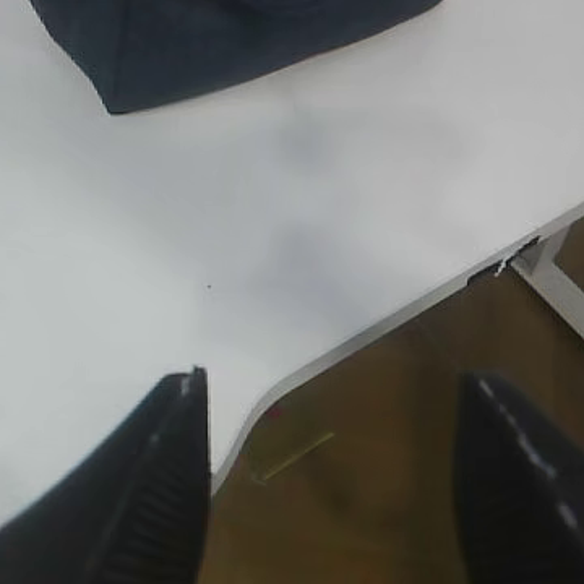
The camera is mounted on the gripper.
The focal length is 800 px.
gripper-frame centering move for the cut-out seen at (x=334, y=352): 0.3 cm right; 9.2 cm down
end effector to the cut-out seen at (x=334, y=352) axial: 17.8 cm
